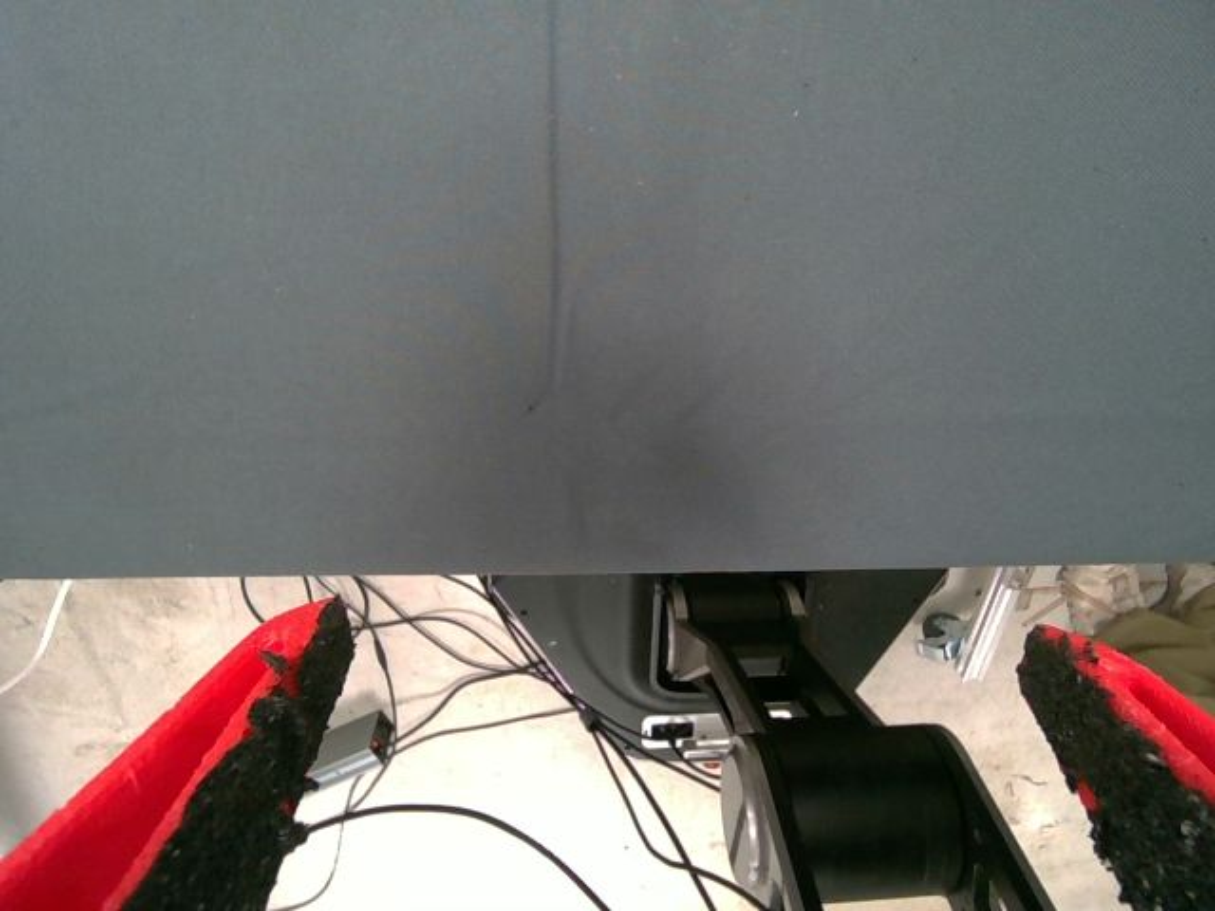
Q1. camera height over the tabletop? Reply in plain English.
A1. The camera is at 23.9 cm.

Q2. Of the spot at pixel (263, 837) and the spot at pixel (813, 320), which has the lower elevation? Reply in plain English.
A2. It's the spot at pixel (813, 320).

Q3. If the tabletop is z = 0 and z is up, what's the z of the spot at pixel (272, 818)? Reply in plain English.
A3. It's 18.0 cm up.

